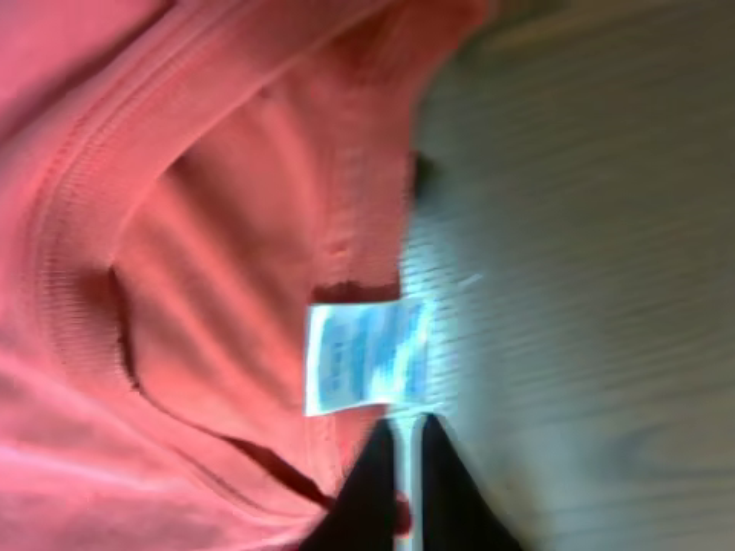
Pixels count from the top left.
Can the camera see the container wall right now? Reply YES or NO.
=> NO
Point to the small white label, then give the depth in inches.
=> column 365, row 355, 6 inches
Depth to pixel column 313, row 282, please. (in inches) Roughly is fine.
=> 6 inches
